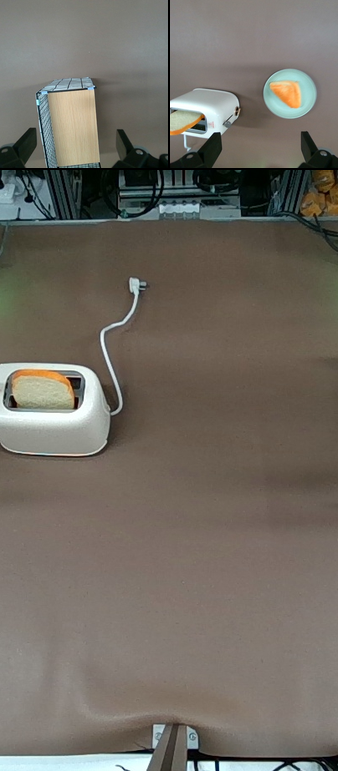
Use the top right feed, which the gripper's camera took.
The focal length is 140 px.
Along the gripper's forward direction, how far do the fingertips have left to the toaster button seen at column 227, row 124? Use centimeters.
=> 28.7
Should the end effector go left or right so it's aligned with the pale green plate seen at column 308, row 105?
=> right
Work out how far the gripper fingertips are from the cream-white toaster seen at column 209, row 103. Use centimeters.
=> 36.8
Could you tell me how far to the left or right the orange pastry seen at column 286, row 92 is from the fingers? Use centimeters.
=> 6.6 to the right
